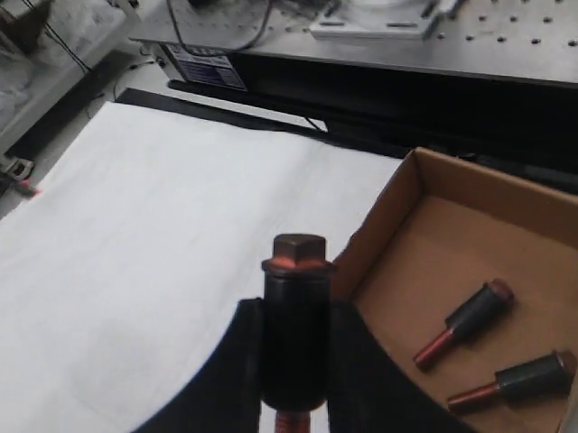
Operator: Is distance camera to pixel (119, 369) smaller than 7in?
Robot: No.
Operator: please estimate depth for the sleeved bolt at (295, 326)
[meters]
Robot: About 0.104m.
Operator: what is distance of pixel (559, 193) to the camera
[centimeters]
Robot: About 26.7cm.
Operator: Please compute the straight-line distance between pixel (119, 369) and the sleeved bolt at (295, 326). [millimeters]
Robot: About 337mm.
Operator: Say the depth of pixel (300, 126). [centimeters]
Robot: About 48.0cm.
